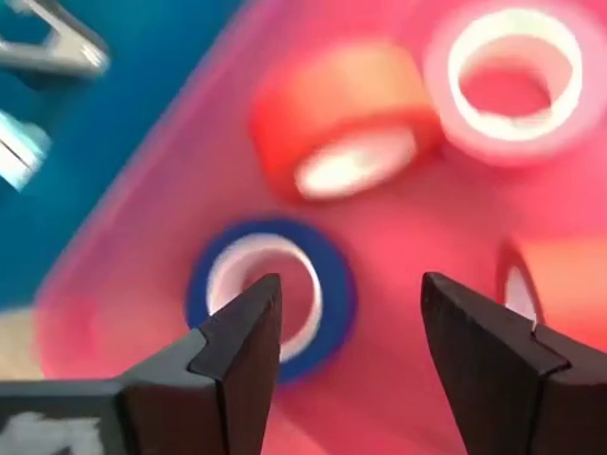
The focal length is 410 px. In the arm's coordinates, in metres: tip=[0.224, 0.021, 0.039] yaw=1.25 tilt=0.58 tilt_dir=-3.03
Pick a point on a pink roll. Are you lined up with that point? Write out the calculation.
Pink roll: pixel (514, 73)
Going straight down, the gripper lands at: (388, 295)
Error right in the picture ≈ 0.053 m
Error up in the picture ≈ 0.086 m
Picture right, in the arm's axes = (cos(yaw), sin(yaw)) = (cos(1.25), sin(1.25)) = (0.315, 0.949)
Picture up, in the arm's axes = (-sin(yaw), cos(yaw)) = (-0.949, 0.315)
Move = error right × picture right + error up × picture up = 0.053 × (0.315, 0.949) + 0.086 × (-0.949, 0.315) = (-0.065, 0.077) m
New position = tip + move = (0.224, 0.021) + (-0.065, 0.077) = (0.159, 0.098) m
Distance to move = √((-0.065)² + 0.077²) = 0.101 m
Lined up (within 0.02 m)? 0.101 ≥ 0.02, so no
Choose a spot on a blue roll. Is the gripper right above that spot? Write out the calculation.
Blue roll: pixel (335, 298)
Going straight down, the gripper lands at: (388, 295)
Error right in the picture ≈ -0.017 m
Error up in the picture ≈ -0.002 m
Picture right, in the arm's axes = (cos(yaw), sin(yaw)) = (cos(1.25), sin(1.25)) = (0.315, 0.949)
Picture up, in the arm's axes = (-sin(yaw), cos(yaw)) = (-0.949, 0.315)
Move = error right × picture right + error up × picture up = -0.017 × (0.315, 0.949) + (-0.002) × (-0.949, 0.315) = (-0.003, -0.017) m
New position = tip + move = (0.224, 0.021) + (-0.003, -0.017) = (0.221, 0.004) m
Distance to move = √((-0.003)² + (-0.017)²) = 0.017 m
Lined up (within 0.02 m)? 0.017 < 0.02, so yes
